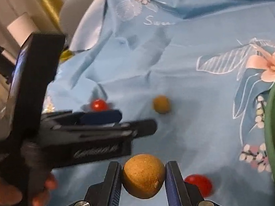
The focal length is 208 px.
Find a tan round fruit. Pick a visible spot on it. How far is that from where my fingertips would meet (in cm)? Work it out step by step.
Where the fingertips would meet: at (144, 171), depth ≈ 12.9 cm
Tan round fruit: at (143, 177), depth ≈ 10.7 cm
Forward = object depth - fingertip depth = 10.7 - 12.9 = -2.2 cm
Right of the fingertips ≈ -0.1 cm
Down from the fingertips ≈ -0.3 cm
Straight-line distance = √(forward² + right² + down²) = √((-2.2)² + (-0.1)² + (-0.3)²) = 2.2 cm
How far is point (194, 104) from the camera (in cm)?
28.7
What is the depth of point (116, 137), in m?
0.158
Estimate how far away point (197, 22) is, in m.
0.477
